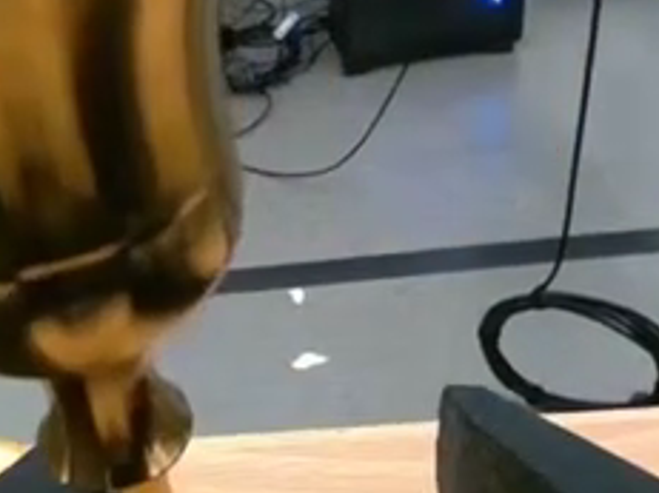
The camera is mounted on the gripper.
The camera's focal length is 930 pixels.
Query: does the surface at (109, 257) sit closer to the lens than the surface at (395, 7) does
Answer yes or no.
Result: Yes
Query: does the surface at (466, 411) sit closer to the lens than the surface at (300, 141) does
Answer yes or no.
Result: Yes
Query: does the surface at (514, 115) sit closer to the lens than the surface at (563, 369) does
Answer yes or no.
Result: No
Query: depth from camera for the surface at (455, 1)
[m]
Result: 2.42 m
